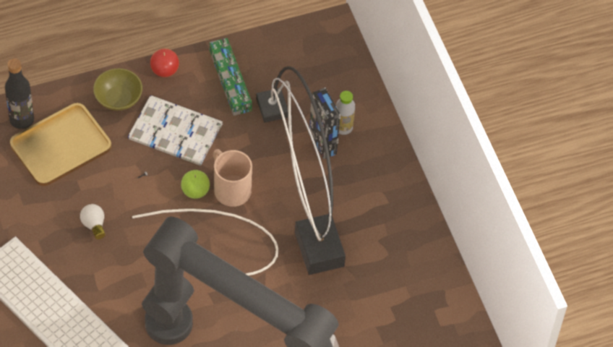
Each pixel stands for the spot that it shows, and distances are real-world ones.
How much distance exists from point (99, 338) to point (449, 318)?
0.801m

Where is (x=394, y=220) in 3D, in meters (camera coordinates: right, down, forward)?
(0.207, 0.110, 4.974)

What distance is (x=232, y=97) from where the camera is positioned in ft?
16.712

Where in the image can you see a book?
(175, 130)

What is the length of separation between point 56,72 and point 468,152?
1.657 meters

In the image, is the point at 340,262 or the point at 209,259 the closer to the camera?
the point at 209,259

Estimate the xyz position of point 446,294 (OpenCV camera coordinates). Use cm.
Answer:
(32.4, 28.0, 487.3)

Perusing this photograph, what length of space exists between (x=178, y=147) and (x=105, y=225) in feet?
0.881

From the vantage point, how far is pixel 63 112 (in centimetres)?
508.8

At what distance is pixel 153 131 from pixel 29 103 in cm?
30.3

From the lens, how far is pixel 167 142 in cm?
505.4

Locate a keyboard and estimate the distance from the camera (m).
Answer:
[48,303], 4.802 m

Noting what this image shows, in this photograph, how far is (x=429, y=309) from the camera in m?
4.851

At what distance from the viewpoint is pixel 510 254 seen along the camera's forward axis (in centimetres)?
455.4

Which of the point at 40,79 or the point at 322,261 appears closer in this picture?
the point at 322,261

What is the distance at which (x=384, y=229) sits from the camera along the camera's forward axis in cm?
495.9

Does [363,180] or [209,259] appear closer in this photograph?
[209,259]

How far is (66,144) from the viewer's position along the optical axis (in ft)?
16.561

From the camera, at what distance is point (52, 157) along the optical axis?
5028mm
